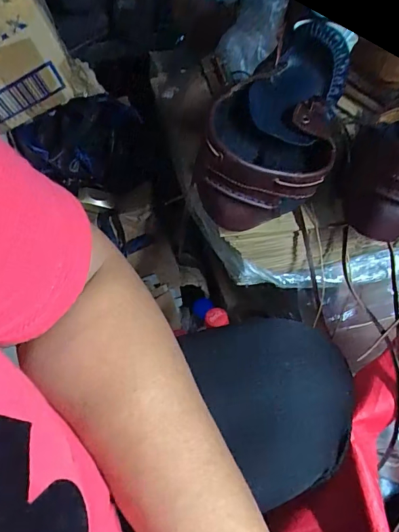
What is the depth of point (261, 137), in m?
0.36
